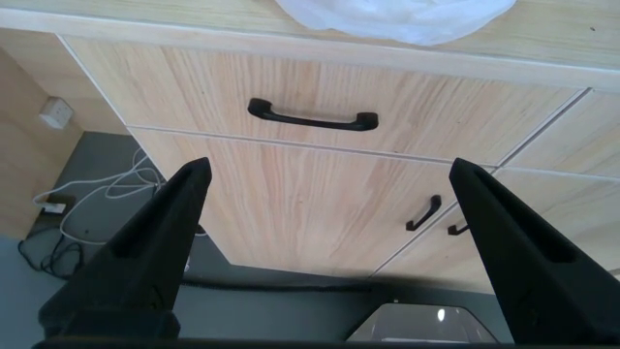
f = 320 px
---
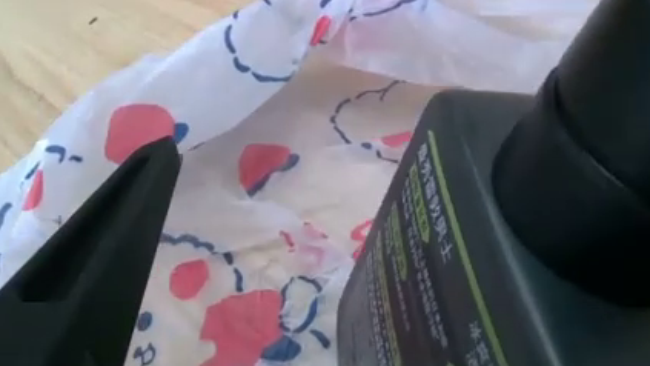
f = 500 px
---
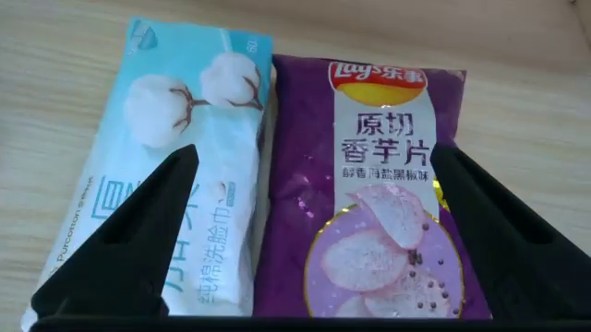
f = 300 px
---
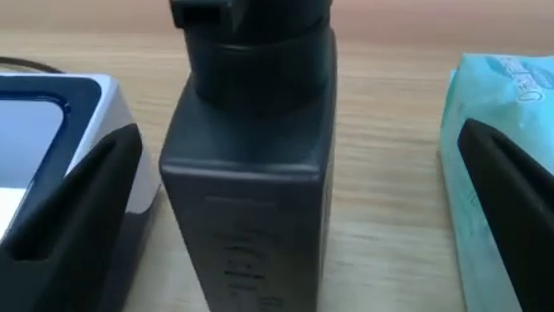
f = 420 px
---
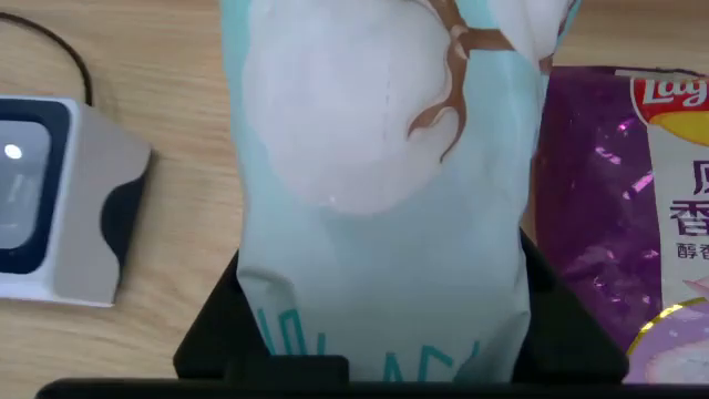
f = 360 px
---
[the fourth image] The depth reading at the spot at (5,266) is 73mm.
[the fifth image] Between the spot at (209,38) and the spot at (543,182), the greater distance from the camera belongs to the spot at (209,38).
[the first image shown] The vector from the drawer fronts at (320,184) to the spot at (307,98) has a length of 163mm.
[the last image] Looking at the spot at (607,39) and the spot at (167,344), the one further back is the spot at (607,39).
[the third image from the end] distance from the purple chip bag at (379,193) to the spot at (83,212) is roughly 172mm
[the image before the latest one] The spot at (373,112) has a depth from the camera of 283mm.
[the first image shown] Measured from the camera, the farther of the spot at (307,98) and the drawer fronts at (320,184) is the drawer fronts at (320,184).
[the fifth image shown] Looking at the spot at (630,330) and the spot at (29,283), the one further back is the spot at (29,283).
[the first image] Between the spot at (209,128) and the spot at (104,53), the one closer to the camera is the spot at (104,53).
